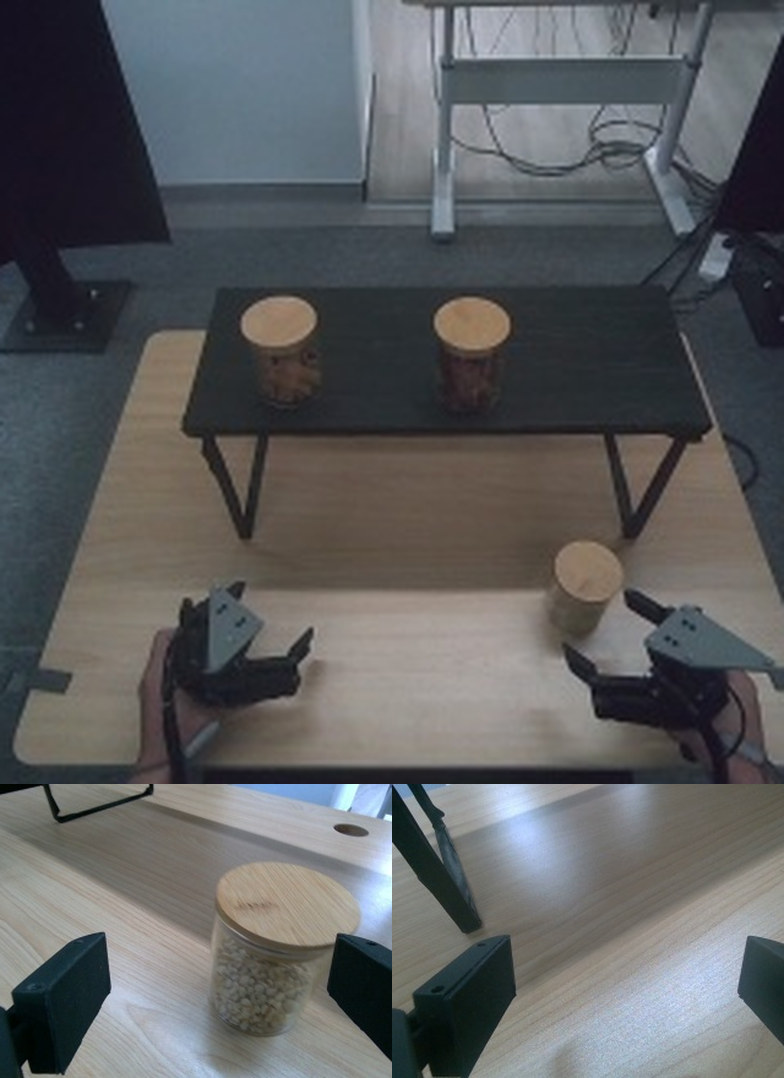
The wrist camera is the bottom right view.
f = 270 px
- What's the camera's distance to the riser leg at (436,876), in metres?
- ~0.152 metres
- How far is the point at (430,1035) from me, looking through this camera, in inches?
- ~2.5 inches
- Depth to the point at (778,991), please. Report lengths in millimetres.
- ~72 millimetres
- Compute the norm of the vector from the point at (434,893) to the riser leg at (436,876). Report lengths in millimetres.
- ~12 millimetres
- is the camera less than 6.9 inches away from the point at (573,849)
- No
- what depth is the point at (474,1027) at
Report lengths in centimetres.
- ~7.2 centimetres
